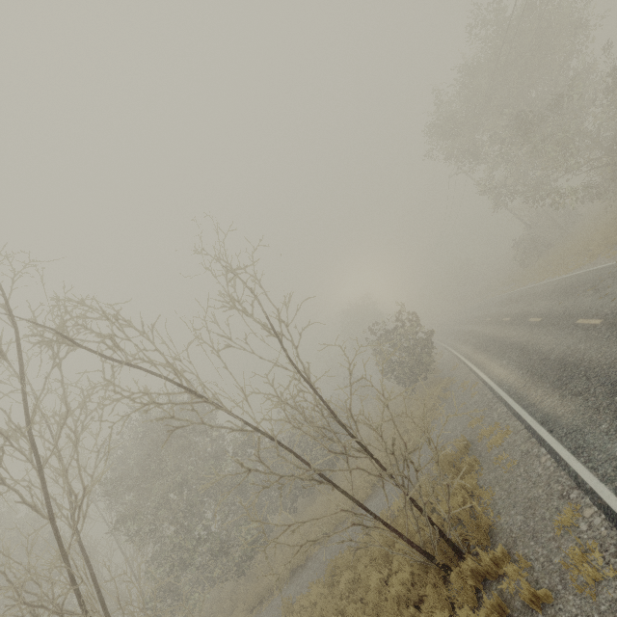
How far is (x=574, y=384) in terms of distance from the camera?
8078 mm

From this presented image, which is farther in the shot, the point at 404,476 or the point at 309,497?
the point at 309,497

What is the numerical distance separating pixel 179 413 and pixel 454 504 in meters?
18.6

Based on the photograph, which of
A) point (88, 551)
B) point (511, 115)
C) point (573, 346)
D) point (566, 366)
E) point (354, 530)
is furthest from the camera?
point (88, 551)

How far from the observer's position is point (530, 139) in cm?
1597

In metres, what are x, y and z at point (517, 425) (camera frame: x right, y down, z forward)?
(6.10, 3.43, 9.02)

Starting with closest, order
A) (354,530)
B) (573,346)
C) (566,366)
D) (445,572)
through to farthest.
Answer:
(445,572)
(566,366)
(573,346)
(354,530)

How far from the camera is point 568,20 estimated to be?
15906 millimetres

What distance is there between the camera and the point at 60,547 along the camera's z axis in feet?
19.8

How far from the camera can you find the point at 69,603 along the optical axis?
19.5 meters

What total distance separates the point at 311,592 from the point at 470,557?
642 centimetres

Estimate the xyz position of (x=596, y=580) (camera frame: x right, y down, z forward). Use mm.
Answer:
(3964, 3752, 4250)

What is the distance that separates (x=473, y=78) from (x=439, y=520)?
951 inches

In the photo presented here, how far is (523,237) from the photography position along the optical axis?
2966 cm

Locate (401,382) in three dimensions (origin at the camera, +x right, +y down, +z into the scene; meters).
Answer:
(7.15, 5.67, 23.70)

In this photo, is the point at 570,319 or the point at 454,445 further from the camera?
the point at 570,319

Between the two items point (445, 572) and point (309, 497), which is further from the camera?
point (309, 497)

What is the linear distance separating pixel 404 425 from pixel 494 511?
1092 centimetres

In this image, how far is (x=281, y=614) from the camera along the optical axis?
11562mm

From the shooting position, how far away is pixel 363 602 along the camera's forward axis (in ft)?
26.7

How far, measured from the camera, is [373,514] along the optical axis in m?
6.36

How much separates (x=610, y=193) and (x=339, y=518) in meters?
26.5
